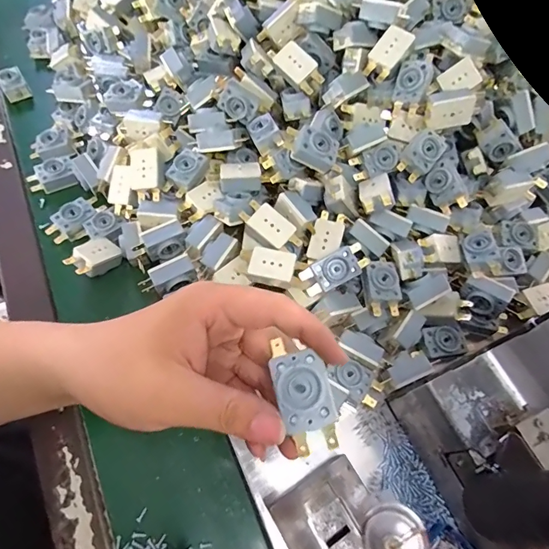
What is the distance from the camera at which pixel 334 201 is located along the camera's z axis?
0.346 meters

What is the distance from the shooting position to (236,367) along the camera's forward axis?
0.226 metres

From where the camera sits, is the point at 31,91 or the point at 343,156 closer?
the point at 343,156

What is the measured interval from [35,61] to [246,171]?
363mm

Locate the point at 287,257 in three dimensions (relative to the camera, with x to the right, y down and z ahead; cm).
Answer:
(1.1, -1.5, 33.3)

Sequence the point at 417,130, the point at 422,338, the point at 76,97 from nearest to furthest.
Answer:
the point at 422,338 → the point at 417,130 → the point at 76,97

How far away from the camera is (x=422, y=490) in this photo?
297 millimetres

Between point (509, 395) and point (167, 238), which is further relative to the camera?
point (167, 238)

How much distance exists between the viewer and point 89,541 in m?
0.282

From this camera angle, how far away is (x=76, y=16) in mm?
492

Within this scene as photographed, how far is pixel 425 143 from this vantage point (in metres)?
0.353

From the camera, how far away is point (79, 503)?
292 mm

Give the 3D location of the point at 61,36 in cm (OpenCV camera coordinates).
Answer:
(-27.0, -30.2, 49.9)

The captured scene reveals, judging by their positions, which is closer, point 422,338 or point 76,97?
point 422,338

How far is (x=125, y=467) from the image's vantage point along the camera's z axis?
309 millimetres

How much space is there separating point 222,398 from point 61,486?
199 millimetres

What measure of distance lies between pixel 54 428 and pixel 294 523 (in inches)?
7.92

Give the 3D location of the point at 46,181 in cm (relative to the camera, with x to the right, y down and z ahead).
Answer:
(-24.0, -9.8, 41.3)

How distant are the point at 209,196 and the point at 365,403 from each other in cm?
22.7

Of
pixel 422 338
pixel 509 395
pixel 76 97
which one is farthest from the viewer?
pixel 76 97

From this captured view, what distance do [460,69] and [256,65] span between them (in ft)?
0.630

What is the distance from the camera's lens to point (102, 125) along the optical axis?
0.425 metres

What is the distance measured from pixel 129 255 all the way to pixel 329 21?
0.973 ft
